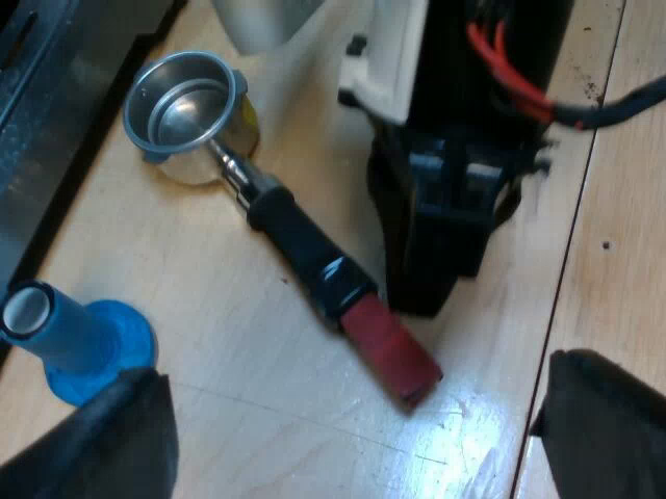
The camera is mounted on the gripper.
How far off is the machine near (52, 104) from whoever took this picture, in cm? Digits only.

30

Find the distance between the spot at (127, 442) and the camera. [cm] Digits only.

10

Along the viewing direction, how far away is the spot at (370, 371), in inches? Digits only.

11

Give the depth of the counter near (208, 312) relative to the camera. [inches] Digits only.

12

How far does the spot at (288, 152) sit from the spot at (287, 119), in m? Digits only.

0.02

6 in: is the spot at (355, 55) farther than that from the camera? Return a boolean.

True

